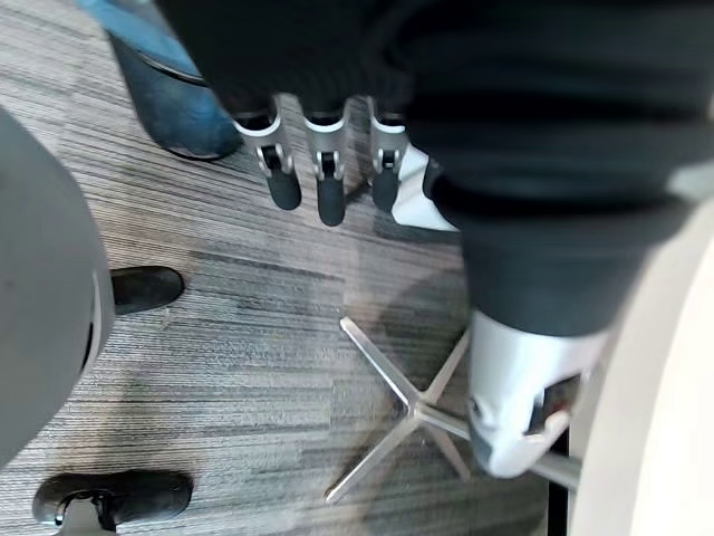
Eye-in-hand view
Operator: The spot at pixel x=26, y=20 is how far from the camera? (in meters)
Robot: 0.481 meters
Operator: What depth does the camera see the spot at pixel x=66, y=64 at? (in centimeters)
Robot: 50.0 centimeters
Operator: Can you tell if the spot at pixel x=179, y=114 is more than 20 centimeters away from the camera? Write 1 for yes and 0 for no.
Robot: 1
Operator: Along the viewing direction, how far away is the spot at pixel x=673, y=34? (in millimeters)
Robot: 37 millimeters
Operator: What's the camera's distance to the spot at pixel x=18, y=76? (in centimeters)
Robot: 47.1 centimeters
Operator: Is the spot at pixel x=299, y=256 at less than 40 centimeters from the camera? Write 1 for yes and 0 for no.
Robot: 0
